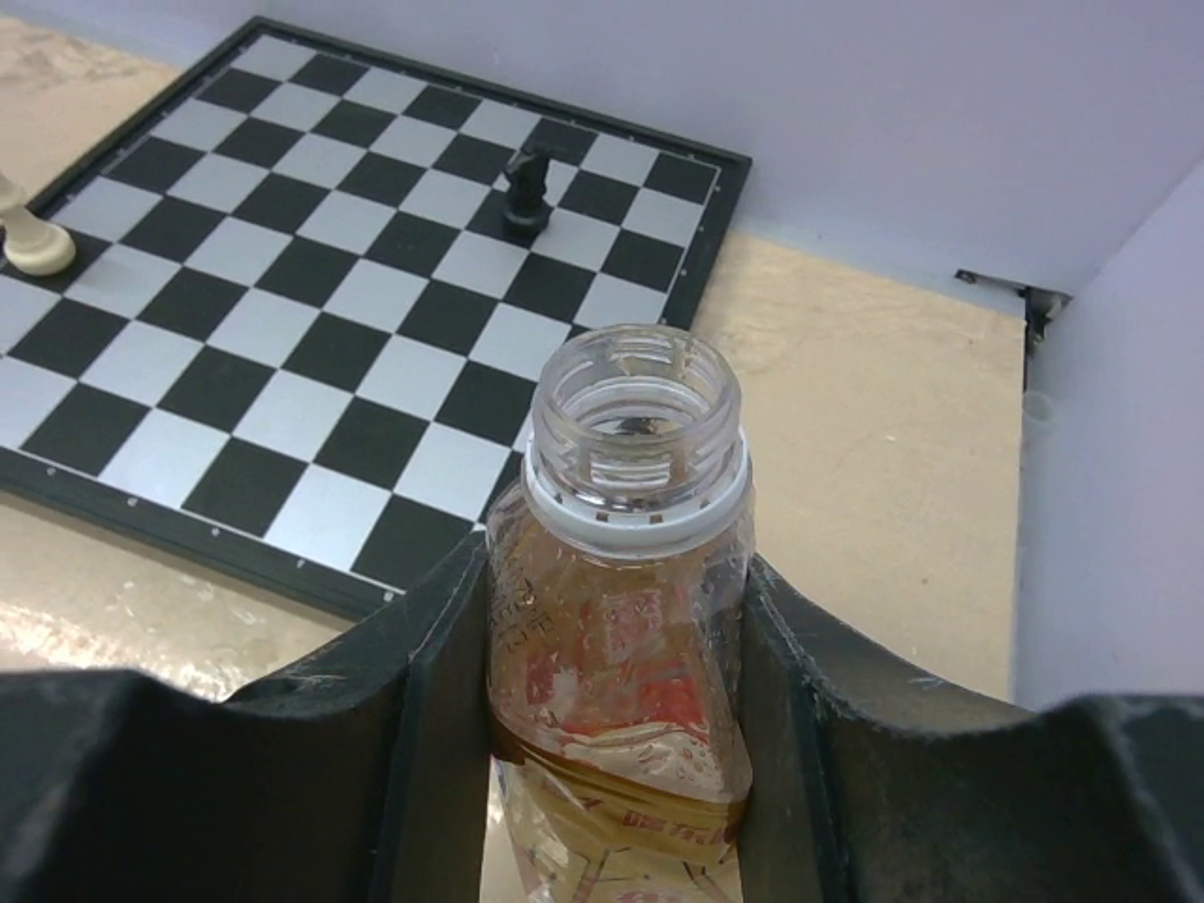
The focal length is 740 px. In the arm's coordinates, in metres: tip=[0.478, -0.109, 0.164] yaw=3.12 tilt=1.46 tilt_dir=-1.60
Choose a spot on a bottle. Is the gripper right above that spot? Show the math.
Bottle: at (621, 535)
Spot straight below the gripper: (610, 551)
Gap right in the picture ≈ -0.001 m
Gap up in the picture ≈ -0.011 m, ignoring height (the point only appears above the landing spot because of the viewpoint)
Picture right, in the arm's axes = (cos(yaw), sin(yaw)) = (cos(3.12), sin(3.12)) = (-1.000, 0.022)
Picture up, in the arm's axes = (-sin(yaw), cos(yaw)) = (-0.022, -1.000)
Move = gap right × picture right + gap up × picture up = -0.001 × (-1.000, 0.022) + (-0.011) × (-0.022, -1.000) = (0.001, 0.011) m
New position = tip + move = (0.478, -0.109) + (0.001, 0.011) = (0.479, -0.098) m
Length of the move = √(0.001² + 0.011²) = 0.011 m
Lined up (within 0.02 m)? 0.011 < 0.02, so yes
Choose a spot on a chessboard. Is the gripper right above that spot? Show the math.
Chessboard: at (273, 375)
Spot straight below the gripper: (610, 551)
Gap right in the picture ≈ -0.134 m
Gap up in the picture ≈ 0.132 m
Picture right, in the arm's axes = (cos(yaw), sin(yaw)) = (cos(3.12), sin(3.12)) = (-1.000, 0.022)
Picture up, in the arm's axes = (-sin(yaw), cos(yaw)) = (-0.022, -1.000)
Move = gap right × picture right + gap up × picture up = -0.134 × (-1.000, 0.022) + 0.132 × (-0.022, -1.000) = (0.131, -0.135) m
New position = tip + move = (0.478, -0.109) + (0.131, -0.135) = (0.609, -0.244) m
Length of the move = √(0.131² + (-0.135)²) = 0.188 m
Lined up (within 0.02 m)? 0.188 ≥ 0.02, so no
